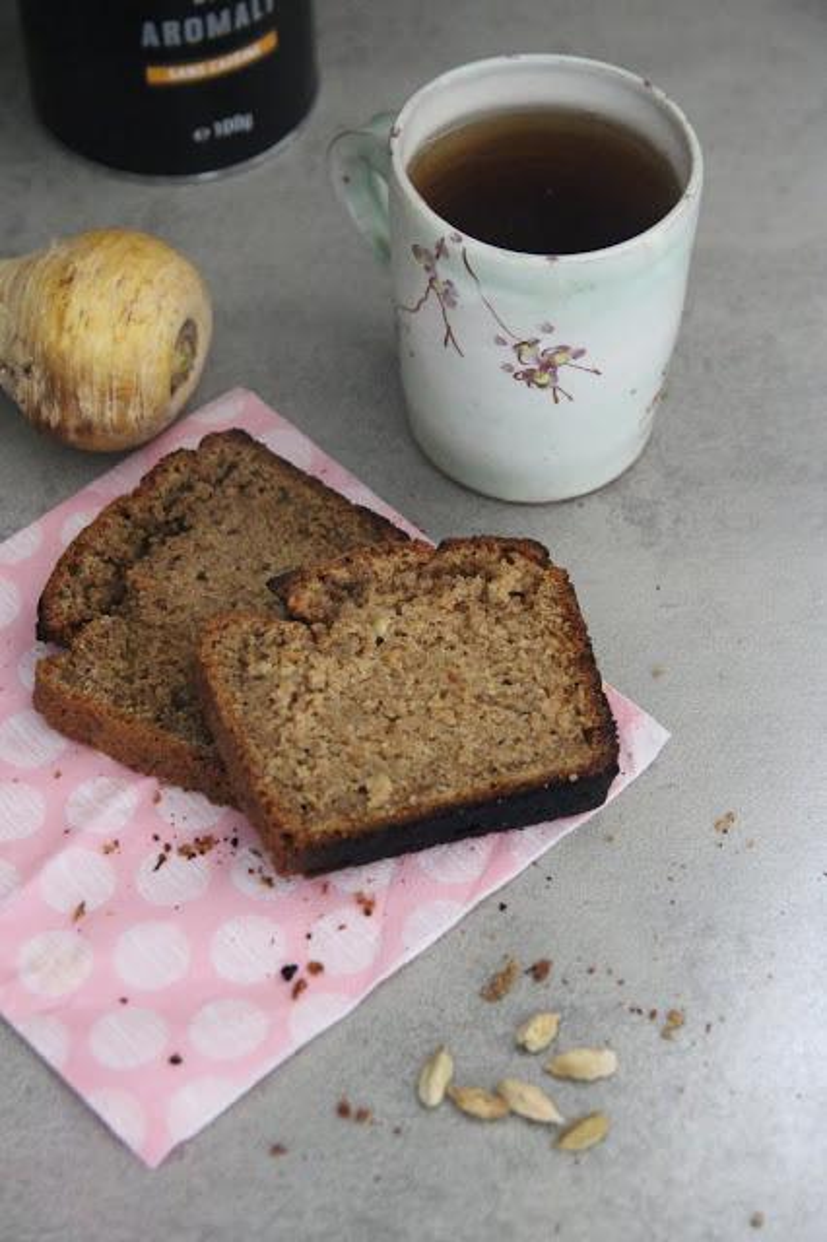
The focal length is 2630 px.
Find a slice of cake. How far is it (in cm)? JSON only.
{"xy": [408, 701], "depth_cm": 63.4}
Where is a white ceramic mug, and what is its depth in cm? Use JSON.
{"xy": [517, 315], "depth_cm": 64.3}
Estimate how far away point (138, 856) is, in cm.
63.2
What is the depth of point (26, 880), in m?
0.63
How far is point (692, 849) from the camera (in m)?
0.65
